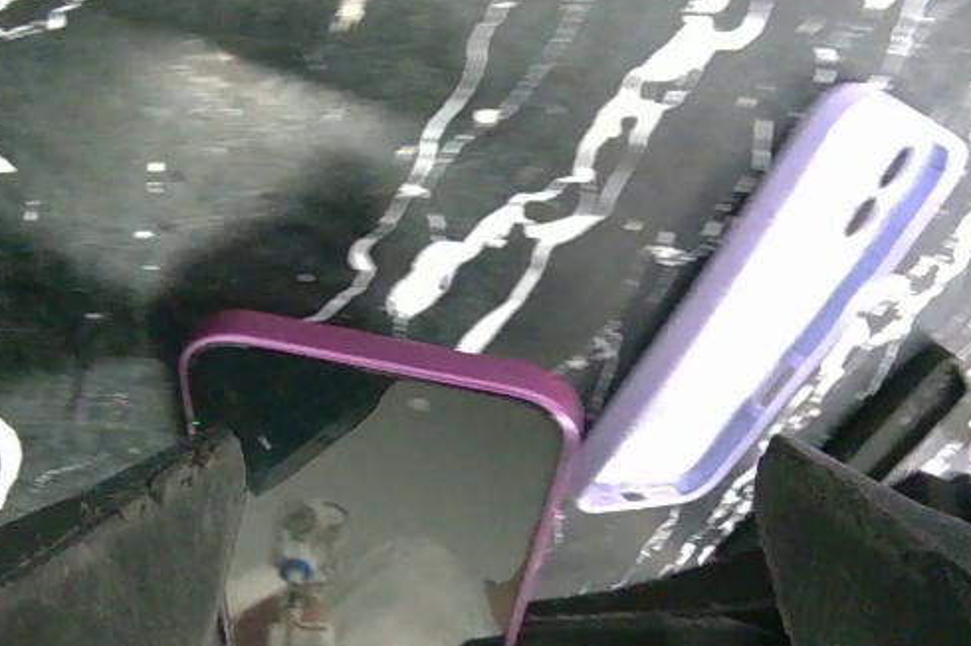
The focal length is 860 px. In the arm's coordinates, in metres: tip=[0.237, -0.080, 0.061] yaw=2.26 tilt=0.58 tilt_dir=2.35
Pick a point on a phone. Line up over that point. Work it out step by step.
Phone: at (861, 179)
Going straight down, the gripper lands at: (480, 417)
Gap right in the image ≈ 0.154 m
Gap up in the image ≈ -0.033 m, ignoring height (the point only appears above the landing spot because of the viewpoint)
Image right, in the arm's axes = (cos(yaw), sin(yaw)) = (cos(2.26), sin(2.26)) = (-0.636, 0.772)
Image up, in the arm's axes = (-sin(yaw), cos(yaw)) = (-0.772, -0.636)
Move = gap right · image right + gap up · image up = 0.154 · (-0.636, 0.772) + (-0.033) · (-0.772, -0.636) = (-0.072, 0.140) m
Target = tip + move = (0.237, -0.080) + (-0.072, 0.140) = (0.165, 0.060) m
Distance to move = √((-0.072)² + 0.140²) = 0.157 m
Lined up already (within 0.02 m)? 0.157 ≥ 0.02, so no
